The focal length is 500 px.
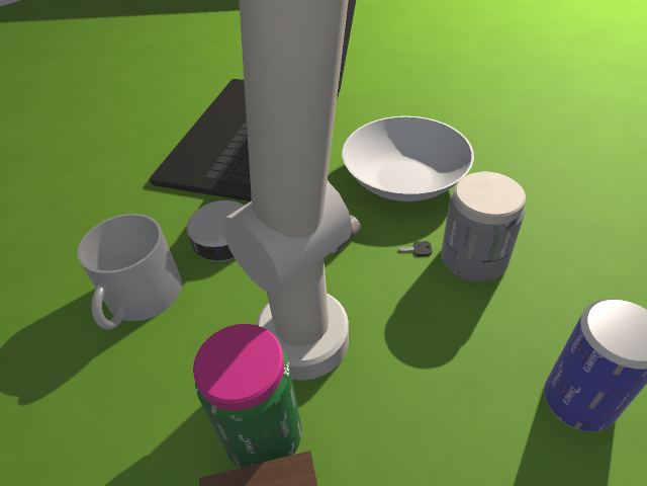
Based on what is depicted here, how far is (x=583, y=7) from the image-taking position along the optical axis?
43.56 inches

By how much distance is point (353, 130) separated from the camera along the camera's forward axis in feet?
2.707

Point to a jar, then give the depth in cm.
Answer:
(482, 226), 52.6 cm

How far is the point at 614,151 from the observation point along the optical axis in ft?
2.452

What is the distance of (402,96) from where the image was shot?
0.889 m

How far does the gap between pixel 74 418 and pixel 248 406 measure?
24.6 cm

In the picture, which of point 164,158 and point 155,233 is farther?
point 164,158

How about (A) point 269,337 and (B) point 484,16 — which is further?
(B) point 484,16

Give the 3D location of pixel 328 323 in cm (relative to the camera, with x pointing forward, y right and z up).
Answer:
(51.7, 0.5, -8.3)

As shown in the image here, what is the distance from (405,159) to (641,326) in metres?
0.427

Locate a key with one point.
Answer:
(419,248)

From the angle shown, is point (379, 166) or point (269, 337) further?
point (379, 166)

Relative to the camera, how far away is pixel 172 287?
585mm

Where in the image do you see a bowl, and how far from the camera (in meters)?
(407,157), 0.757 meters

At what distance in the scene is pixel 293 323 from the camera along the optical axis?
474 millimetres

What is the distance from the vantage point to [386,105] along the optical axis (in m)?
0.871

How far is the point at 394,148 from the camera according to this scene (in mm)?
761

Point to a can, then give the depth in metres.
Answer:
(599, 366), 0.393 metres

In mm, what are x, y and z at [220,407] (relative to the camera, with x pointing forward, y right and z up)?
(363, -75, -120)

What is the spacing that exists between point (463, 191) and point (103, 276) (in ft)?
1.291

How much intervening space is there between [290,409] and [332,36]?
0.945 ft
